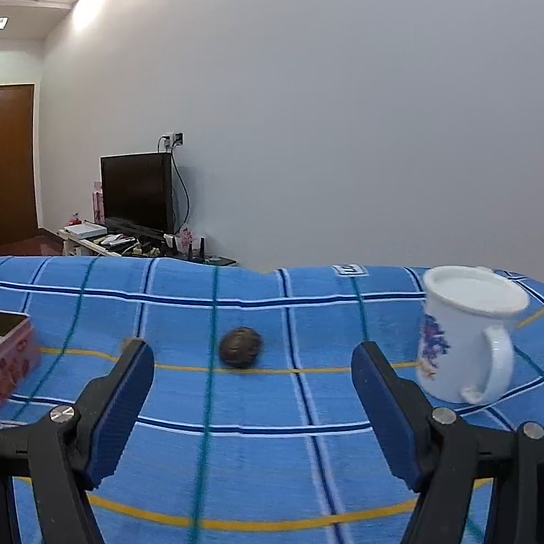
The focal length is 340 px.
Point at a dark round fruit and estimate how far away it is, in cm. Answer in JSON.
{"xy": [240, 347], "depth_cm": 29.6}
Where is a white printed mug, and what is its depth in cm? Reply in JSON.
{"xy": [465, 340], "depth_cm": 21.5}
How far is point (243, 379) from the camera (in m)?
0.281
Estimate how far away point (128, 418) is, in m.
0.085
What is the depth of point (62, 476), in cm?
5.1
